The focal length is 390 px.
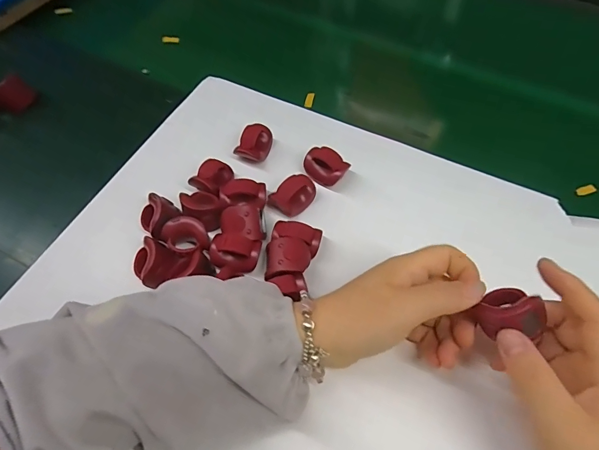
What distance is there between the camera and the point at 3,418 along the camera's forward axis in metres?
0.205

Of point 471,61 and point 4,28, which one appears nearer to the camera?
point 4,28

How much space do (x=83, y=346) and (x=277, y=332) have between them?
4.43 inches

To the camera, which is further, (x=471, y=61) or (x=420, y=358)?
(x=471, y=61)

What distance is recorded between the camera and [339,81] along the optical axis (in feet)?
5.090

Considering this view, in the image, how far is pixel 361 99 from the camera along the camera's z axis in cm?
156.5

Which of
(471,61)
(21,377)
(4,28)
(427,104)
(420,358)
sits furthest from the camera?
(427,104)

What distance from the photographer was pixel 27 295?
0.344 meters

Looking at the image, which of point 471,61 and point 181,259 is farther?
point 471,61

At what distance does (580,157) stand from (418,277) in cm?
131.0

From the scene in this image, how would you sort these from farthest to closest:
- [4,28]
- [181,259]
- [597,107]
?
1. [597,107]
2. [4,28]
3. [181,259]

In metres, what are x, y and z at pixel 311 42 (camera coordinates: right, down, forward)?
(0.048, -0.712, 1.518)

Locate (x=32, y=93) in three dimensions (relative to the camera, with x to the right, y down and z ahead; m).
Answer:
(-0.287, -0.141, 0.418)

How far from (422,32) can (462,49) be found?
14.6 cm

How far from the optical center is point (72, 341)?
0.230m

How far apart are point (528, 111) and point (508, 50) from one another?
0.711 ft

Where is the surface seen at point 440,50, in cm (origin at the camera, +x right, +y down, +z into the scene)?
(49.2, -60.5, 135.2)

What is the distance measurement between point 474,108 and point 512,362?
4.568ft

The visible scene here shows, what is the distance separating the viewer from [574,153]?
1255 mm

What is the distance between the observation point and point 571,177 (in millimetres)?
1281

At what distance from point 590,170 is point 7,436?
59.29 inches

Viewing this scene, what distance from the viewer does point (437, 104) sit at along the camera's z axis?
4.849ft

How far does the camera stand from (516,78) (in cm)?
129.1
